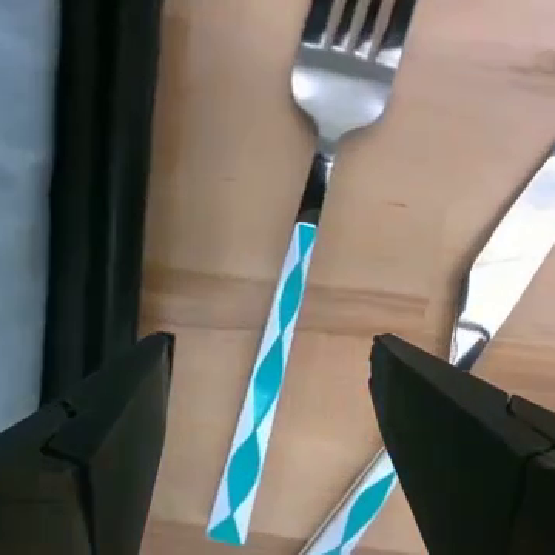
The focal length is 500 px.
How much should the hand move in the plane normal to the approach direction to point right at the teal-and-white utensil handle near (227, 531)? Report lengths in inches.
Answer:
left: 0.5 in, down: 3.9 in
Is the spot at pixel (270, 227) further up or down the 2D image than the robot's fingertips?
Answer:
up
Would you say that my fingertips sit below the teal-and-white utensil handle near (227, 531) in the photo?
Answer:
no
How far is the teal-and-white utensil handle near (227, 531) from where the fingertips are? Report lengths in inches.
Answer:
4.4 in
